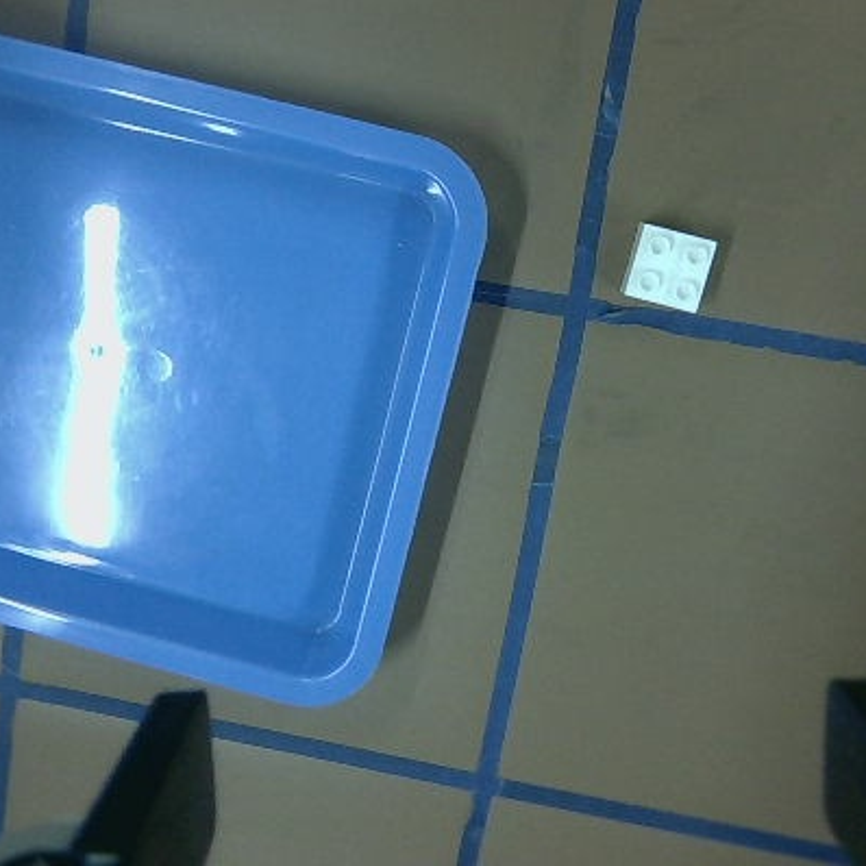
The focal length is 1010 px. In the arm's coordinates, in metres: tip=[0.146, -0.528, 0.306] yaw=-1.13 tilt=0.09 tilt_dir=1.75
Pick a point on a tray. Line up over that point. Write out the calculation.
Tray: at (101, 331)
Going straight down, the gripper lands at: (527, 410)
Offset right in the picture ≈ -0.201 m
Offset up in the picture ≈ 0.040 m
Picture right, in the arm's axes = (cos(yaw), sin(yaw)) = (cos(-1.13), sin(-1.13)) = (0.427, -0.904)
Picture up, in the arm's axes = (-sin(yaw), cos(yaw)) = (0.904, 0.427)
Move = offset right × picture right + offset up × picture up = -0.201 × (0.427, -0.904) + 0.040 × (0.904, 0.427) = (-0.050, 0.199) m
Goal = tip + move = (0.146, -0.528) + (-0.050, 0.199) = (0.096, -0.329) m
Length of the move = √((-0.050)² + 0.199²) = 0.205 m
Lined up before moving (within 0.02 m)? 0.205 ≥ 0.02, so no
